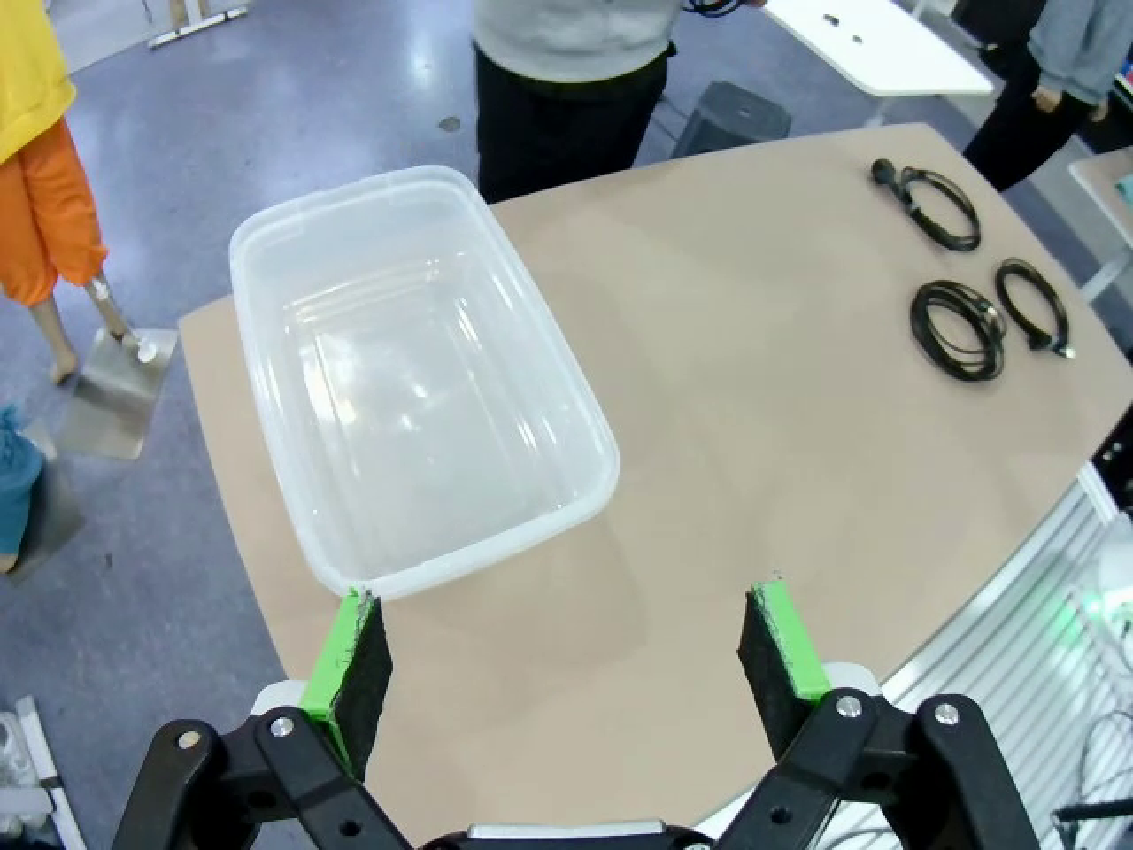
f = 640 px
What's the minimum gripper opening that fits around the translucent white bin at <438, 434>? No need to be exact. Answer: The estimated width of the translucent white bin at <438, 434> is 8 inches.
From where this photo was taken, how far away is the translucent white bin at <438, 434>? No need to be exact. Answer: The estimated depth of the translucent white bin at <438, 434> from the camera is 20 inches.
